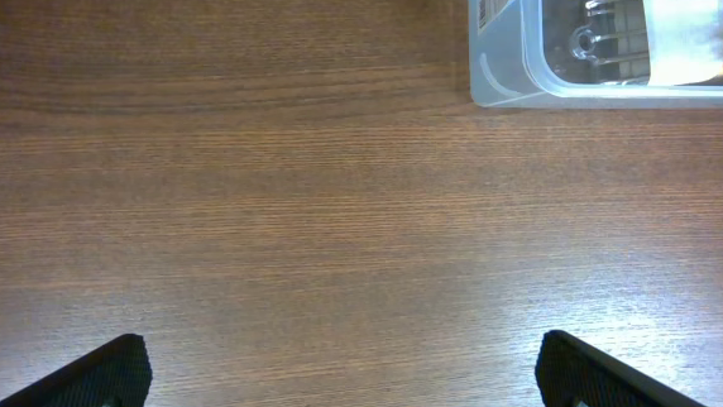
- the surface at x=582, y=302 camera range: 298mm
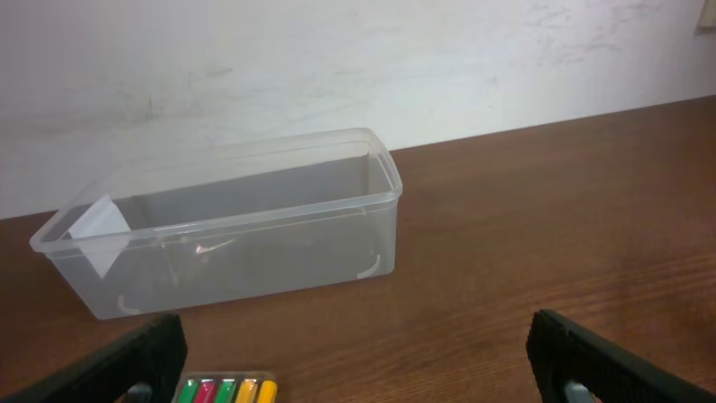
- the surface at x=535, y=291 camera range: 334mm
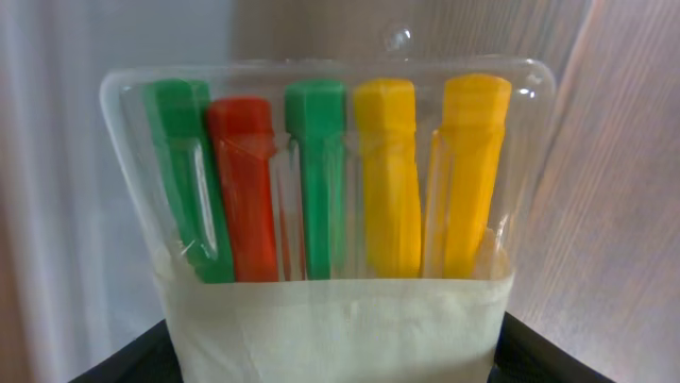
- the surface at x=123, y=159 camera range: 199mm
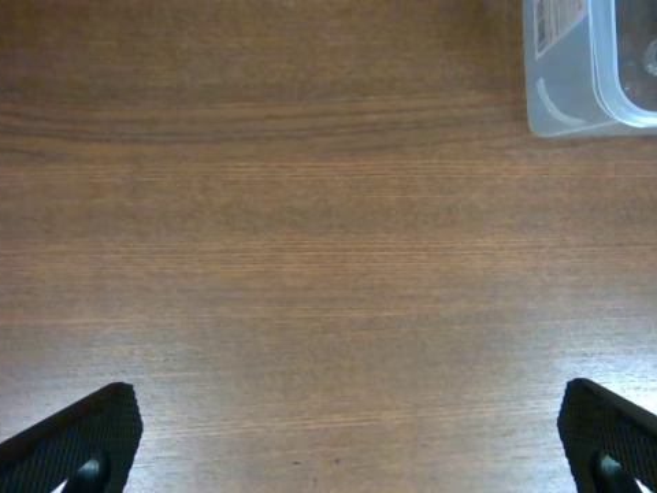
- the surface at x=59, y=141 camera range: 273mm
